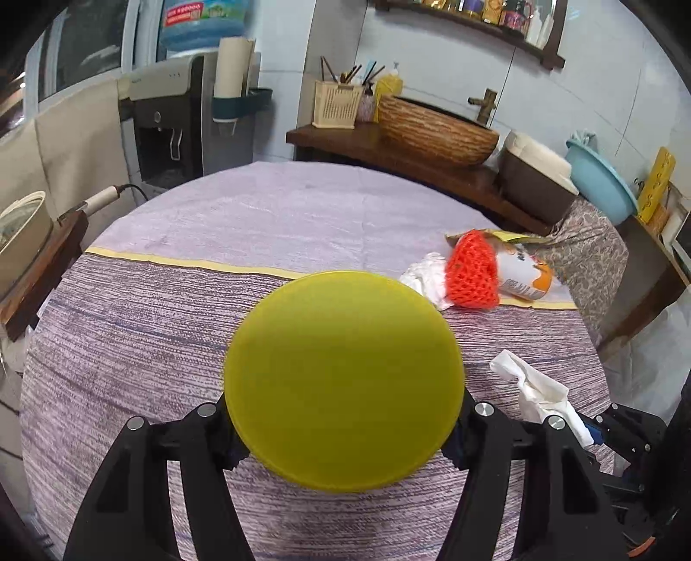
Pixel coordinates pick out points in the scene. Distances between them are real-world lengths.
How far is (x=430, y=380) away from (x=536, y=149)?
677 mm

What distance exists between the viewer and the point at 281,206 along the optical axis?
34.6 cm

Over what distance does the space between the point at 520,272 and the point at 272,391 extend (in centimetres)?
32.0

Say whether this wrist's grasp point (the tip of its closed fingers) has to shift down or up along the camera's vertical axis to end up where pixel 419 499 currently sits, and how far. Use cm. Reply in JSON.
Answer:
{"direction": "down", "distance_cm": 12.0}

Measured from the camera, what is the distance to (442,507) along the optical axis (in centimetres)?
14.0

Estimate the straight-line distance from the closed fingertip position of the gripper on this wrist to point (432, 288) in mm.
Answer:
157

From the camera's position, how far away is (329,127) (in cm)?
73.1

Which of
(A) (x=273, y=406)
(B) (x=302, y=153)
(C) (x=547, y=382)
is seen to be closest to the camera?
(A) (x=273, y=406)

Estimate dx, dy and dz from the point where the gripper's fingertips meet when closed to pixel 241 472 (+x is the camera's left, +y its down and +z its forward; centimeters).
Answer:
(7.2, 9.0, 0.9)

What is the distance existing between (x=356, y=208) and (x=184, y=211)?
250 millimetres

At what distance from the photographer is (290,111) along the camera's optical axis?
666 mm

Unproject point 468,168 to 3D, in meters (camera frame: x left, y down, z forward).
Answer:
(-0.357, -0.356, 0.660)

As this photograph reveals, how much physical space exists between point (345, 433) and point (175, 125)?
78.5 cm

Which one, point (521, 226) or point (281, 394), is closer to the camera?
point (281, 394)

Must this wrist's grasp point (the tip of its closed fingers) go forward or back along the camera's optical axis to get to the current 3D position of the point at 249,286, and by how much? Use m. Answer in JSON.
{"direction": "forward", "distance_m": 0.117}

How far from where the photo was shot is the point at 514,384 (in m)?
0.225

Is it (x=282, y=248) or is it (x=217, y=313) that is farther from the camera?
(x=282, y=248)

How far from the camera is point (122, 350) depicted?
0.170 meters

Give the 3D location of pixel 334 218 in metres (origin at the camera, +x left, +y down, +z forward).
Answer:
(0.016, -0.096, 0.348)

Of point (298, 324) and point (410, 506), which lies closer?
point (298, 324)

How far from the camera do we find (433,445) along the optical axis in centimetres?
6.6

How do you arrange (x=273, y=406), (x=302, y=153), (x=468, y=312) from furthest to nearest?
1. (x=302, y=153)
2. (x=468, y=312)
3. (x=273, y=406)

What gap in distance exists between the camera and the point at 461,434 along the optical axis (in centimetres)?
7.2

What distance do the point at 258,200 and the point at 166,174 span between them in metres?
0.563

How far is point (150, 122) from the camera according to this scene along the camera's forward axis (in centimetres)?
49.4

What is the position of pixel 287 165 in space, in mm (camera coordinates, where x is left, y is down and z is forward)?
(109, -230, 443)

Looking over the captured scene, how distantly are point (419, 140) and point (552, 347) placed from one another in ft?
1.898
